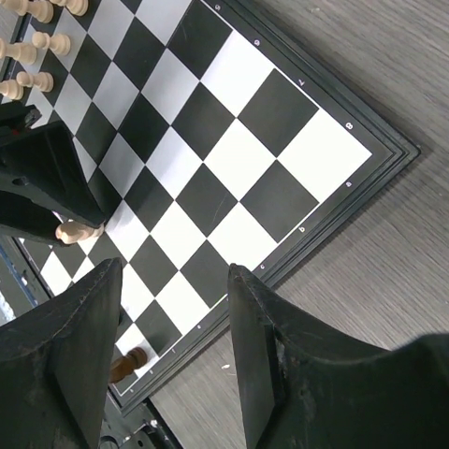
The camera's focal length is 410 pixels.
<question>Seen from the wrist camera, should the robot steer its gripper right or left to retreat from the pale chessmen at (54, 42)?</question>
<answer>right</answer>
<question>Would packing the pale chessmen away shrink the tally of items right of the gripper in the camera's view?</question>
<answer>no</answer>
